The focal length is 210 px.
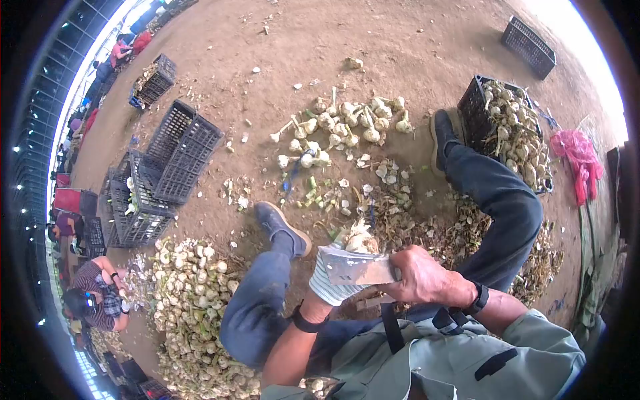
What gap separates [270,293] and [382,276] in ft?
0.996

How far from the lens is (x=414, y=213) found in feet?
2.239

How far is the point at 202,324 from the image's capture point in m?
0.613

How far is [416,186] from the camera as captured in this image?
714 mm

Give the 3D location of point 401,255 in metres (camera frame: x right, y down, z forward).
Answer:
(0.115, 0.091, 0.272)

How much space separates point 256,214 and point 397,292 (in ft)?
2.235

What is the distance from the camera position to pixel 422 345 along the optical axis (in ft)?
0.780

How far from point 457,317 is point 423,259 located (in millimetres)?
124

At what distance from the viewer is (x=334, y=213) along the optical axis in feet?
2.446

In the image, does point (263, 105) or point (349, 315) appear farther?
point (263, 105)

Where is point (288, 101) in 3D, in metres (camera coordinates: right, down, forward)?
(-0.161, -0.435, 0.897)

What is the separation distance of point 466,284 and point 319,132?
0.747m

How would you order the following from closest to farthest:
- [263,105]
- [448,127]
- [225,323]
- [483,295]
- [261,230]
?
[483,295] < [225,323] < [448,127] < [261,230] < [263,105]

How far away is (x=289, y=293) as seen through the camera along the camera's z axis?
1.787ft

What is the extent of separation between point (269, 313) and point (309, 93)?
891 millimetres

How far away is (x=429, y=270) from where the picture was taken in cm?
25.3

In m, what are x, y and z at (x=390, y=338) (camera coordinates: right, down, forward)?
(0.140, 0.300, 0.326)

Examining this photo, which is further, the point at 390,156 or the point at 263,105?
the point at 263,105

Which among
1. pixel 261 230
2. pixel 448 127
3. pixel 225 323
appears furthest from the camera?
pixel 261 230

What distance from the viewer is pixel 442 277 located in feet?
0.813

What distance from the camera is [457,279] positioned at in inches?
9.57

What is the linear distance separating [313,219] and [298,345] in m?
0.512

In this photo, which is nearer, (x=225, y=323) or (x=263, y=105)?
(x=225, y=323)
